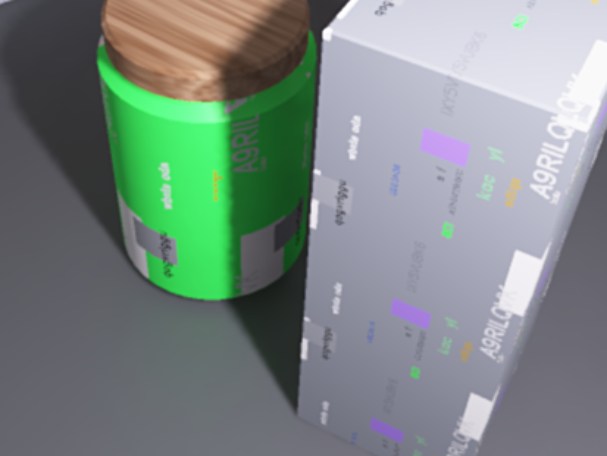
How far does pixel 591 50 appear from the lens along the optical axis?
0.252m

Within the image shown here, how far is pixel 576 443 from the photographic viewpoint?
1.318 feet

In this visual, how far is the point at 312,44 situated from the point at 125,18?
0.074 m

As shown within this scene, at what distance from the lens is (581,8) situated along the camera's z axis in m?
0.265

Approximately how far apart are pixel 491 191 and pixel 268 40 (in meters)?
0.127

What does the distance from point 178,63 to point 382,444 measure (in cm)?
16.9

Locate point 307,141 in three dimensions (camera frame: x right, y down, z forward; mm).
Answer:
(2, -36, 404)

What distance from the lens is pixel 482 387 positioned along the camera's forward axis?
32.8 cm

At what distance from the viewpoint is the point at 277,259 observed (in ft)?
1.421

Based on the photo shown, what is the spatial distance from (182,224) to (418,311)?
0.404 feet

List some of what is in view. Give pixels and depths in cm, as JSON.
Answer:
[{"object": "jar", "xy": [209, 119], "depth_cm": 35.4}, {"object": "box", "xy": [453, 175], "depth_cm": 26.8}]

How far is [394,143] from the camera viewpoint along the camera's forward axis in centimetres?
27.0

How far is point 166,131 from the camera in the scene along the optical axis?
1.182 feet

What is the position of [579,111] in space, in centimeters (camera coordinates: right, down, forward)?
(6.8, -2.9, 23.7)

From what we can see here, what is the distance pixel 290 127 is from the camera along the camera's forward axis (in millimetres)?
378
